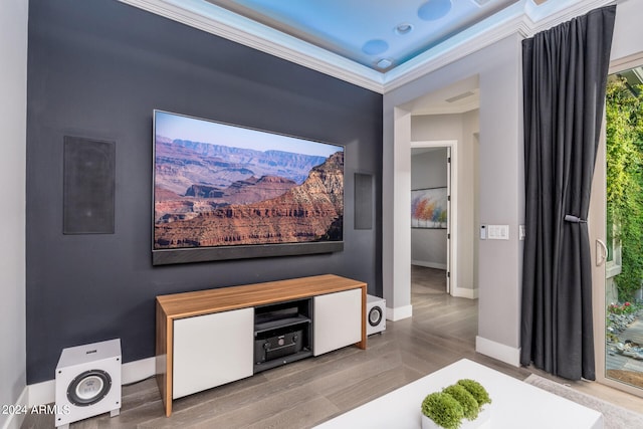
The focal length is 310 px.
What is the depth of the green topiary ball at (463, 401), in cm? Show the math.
Edges: (449, 385), (476, 417)
True size ≈ 14.9 cm
Apparent size = sqrt((476 - 449)^2 + (417 - 385)^2) = 42 px
Distance from the camera = focal length * true size / apparent size = 310 * 14.9 / 42 = 110.0 cm
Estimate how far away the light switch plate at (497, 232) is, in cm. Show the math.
Edges: (486, 232), (509, 232)
True size ≈ 19.6 cm
Apparent size = 509 - 486 = 23 px
Distance from the camera = focal length * true size / apparent size = 310 * 19.6 / 23 = 264.2 cm
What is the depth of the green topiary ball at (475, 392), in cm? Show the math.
Edges: (464, 378), (489, 404)
True size ≈ 13.5 cm
Apparent size = sqrt((489 - 464)^2 + (404 - 378)^2) = 36 px
Distance from the camera = focal length * true size / apparent size = 310 * 13.5 / 36 = 116.2 cm
